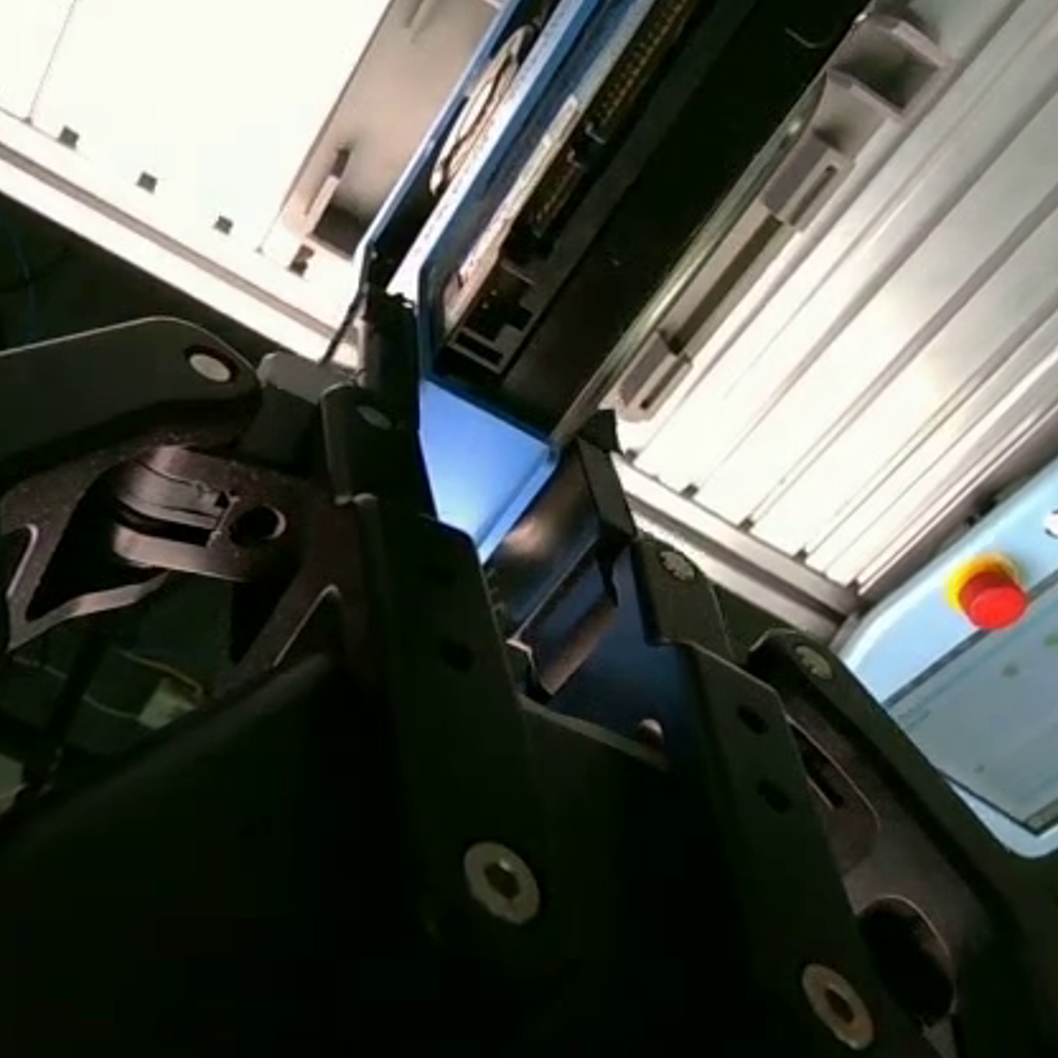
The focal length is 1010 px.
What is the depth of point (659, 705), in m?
0.100
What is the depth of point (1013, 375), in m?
0.499
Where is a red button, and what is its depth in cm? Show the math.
Pixel: (990, 598)
Edge pixels: (970, 577), (1015, 622)
Apparent size = √((1015 - 970)² + (622 - 577)²) = 64 px
Real size ≈ 3.2 cm
Distance = focal length · real size / apparent size = 1010 · 3.2 / 64 = 50.5 cm
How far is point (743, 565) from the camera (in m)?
0.564
